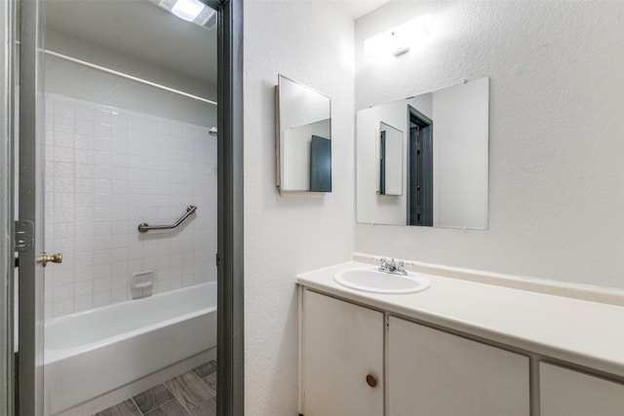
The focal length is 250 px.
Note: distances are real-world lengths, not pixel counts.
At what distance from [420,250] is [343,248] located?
477mm

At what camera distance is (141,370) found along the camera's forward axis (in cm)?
159

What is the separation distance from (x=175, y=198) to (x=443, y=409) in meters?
2.45

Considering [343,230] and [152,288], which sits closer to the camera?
[343,230]

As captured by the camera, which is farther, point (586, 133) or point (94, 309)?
point (94, 309)

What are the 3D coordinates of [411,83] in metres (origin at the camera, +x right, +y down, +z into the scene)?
(0.61, -0.76, 1.54)

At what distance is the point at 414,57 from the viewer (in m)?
1.53

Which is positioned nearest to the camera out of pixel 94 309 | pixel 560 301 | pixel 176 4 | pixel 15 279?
pixel 15 279

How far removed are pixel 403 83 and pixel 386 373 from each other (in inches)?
61.7

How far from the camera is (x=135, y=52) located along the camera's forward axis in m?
2.06

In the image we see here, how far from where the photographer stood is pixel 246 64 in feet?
3.81

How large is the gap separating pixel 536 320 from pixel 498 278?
1.26ft

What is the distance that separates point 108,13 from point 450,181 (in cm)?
241

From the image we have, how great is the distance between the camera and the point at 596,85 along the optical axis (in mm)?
1033

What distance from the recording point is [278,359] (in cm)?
129

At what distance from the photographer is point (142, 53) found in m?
2.08

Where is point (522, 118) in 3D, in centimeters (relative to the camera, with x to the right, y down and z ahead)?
(99, -42, 119)

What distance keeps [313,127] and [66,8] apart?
1.72 meters

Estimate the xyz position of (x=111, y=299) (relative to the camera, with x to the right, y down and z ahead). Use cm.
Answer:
(-161, 74, 205)

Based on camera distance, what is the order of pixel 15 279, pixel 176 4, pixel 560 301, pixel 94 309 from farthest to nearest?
pixel 94 309 → pixel 176 4 → pixel 560 301 → pixel 15 279

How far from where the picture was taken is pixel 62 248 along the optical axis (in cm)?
181

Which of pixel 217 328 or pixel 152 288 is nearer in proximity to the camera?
pixel 217 328

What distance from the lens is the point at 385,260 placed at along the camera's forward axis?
1.50m
